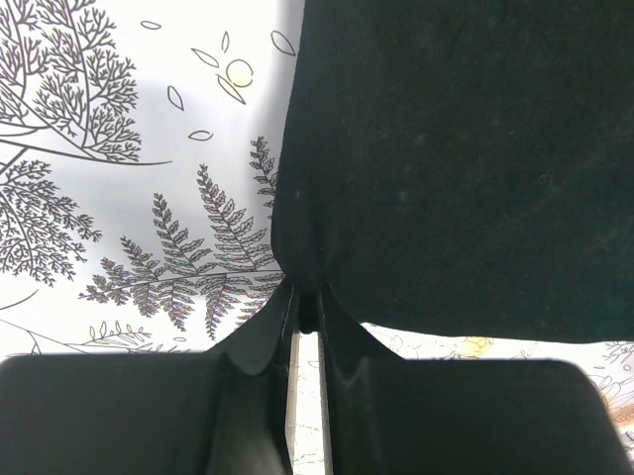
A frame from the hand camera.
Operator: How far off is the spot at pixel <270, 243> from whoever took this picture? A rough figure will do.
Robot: Roughly 14 centimetres from the viewpoint.
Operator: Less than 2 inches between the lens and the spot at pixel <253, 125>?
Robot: No.
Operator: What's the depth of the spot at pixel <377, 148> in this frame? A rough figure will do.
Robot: Maybe 12 centimetres.
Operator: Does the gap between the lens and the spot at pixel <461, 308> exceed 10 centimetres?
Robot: Yes.
